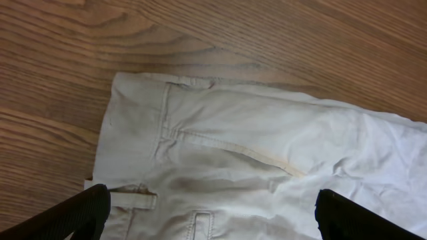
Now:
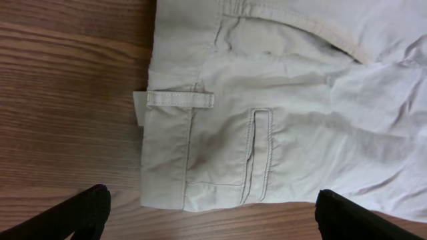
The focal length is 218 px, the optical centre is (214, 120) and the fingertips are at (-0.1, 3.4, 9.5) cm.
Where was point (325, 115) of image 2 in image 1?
[268, 219]
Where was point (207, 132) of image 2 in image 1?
[146, 233]
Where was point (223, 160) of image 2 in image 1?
out of view
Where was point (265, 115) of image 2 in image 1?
[206, 218]
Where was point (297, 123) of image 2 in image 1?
[238, 227]
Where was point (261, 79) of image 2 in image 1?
[205, 182]
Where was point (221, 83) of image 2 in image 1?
[164, 186]
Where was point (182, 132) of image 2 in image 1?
[119, 232]
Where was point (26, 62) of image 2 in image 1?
out of view
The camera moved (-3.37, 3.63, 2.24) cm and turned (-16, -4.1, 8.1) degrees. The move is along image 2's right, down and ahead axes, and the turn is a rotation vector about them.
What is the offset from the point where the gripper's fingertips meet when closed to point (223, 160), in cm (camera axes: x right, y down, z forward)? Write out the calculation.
Same point in image 1: out of view, so can't triangulate
Estimated depth ≈ 20.8 cm
Right of the camera = (x − centre x) × depth / focal length = (223 − 214) × 20.8 / 218 = 0.9 cm
Down from the camera = (y − centre y) × depth / focal length = (160 − 120) × 20.8 / 218 = 3.8 cm
From the fingertips = (right, down, depth) − fingertips = (0.9, 3.8, 20.8) − (-0.1, 3.4, 9.5) = (1.0, 0.4, 11.3) cm
Would the fingertips close on that exact spot? no
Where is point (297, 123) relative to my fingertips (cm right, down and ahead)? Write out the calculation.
Same point in image 1: (238, 227)
Lens distortion: small
With the camera's turn undone = (238, 227) rotated by (16, 4.1, -8.1) degrees = (261, 155)
Shift in x = 261 − 297 = -36 px
Pixels from centre = 261 − 214 = 47 px
Depth = (focal length × move right − pixels from centre × move ahead) / shift = (218 × (-3.37) − 47 × 2.24) / (-36) = (-734.66 − 105.28) / (-36) = -839.94 / (-36) = 23.3 cm
Right of the camera = (x − centre x) × depth / focal length = (297 − 214) × 23.3 / 218 = 8.9 cm
Down from the camera = (y − centre y) × depth / focal length = (123 − 120) × 23.3 / 218 = 0.3 cm
From the fingertips = (right, down, depth) − fingertips = (8.9, 0.3, 23.3) − (-0.1, 3.4, 9.5) = (9.0, -3.1, 13.8) cm
Would the fingertips close on that exact spot? no
